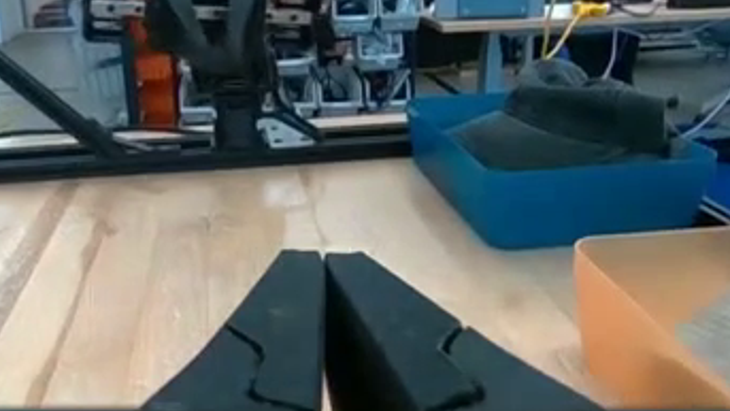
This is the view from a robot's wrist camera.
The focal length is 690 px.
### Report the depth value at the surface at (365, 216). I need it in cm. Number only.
63.1

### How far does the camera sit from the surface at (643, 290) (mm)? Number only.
443

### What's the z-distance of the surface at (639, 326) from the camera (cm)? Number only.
35.9

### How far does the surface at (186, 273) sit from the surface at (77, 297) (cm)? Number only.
8.2

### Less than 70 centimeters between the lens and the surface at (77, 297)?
Yep.

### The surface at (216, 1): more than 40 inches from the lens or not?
Nope.

